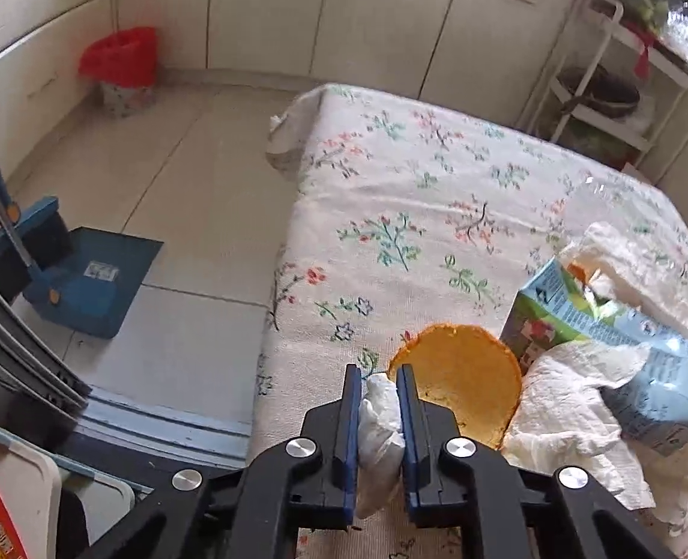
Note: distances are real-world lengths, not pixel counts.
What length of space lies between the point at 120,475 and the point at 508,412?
58.1cm

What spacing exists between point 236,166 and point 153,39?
57.3 cm

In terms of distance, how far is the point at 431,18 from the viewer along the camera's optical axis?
0.892 meters

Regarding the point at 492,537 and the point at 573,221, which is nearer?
the point at 492,537

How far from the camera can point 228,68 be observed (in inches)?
42.35

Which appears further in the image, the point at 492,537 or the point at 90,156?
the point at 90,156

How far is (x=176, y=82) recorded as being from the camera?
1.104m

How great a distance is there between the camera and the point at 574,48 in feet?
2.668

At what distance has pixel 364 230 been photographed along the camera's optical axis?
0.224 metres

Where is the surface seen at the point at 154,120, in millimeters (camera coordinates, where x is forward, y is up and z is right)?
(979, 493, -602)

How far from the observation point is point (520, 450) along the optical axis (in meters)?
0.118

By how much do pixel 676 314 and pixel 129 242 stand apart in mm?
872

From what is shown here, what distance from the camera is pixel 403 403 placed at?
0.099 m

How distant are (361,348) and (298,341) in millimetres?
31

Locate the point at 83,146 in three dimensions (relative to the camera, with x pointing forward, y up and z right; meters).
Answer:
(0.872, 0.400, -0.801)

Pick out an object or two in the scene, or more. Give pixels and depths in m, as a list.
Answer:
- orange peel (460, 378): 0.154 m
- blue carton (657, 390): 0.117 m
- crumpled white tissue (378, 438): 0.089 m
- floral-clothed table (436, 205): 0.253 m

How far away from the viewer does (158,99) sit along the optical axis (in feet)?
3.457

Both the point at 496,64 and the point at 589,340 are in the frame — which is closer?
the point at 589,340
